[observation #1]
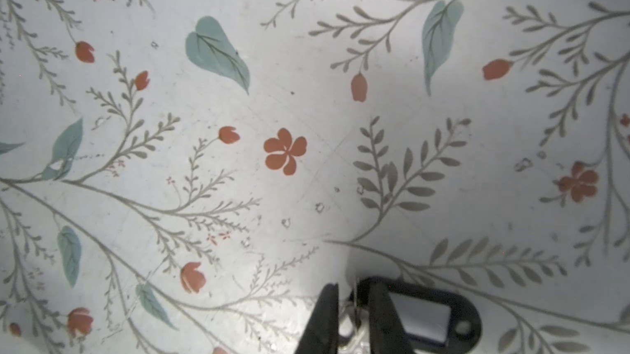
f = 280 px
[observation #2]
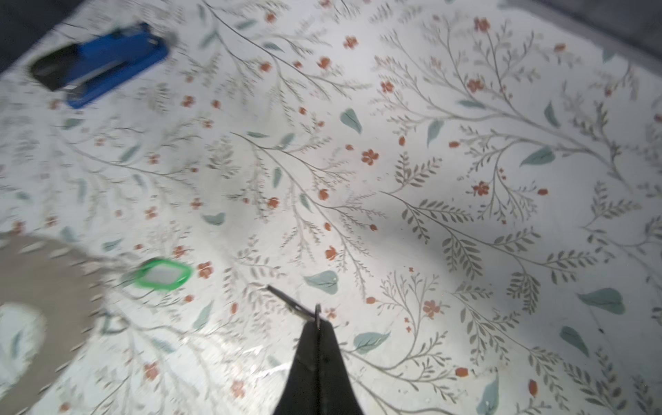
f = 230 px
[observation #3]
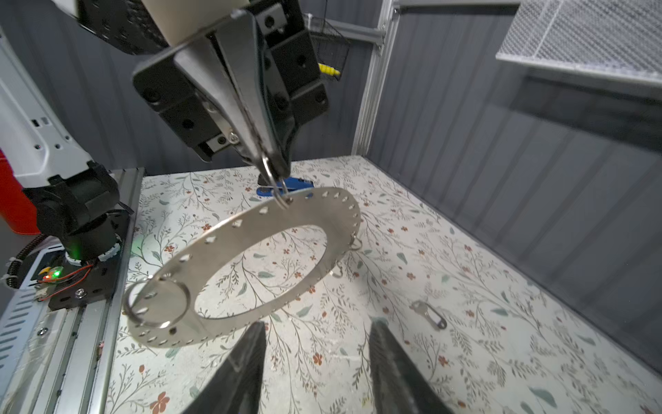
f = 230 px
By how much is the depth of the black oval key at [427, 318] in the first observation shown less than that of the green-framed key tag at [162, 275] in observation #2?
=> 5.5 inches
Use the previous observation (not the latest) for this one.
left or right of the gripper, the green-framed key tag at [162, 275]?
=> left
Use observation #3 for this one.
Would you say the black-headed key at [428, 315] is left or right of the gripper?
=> right
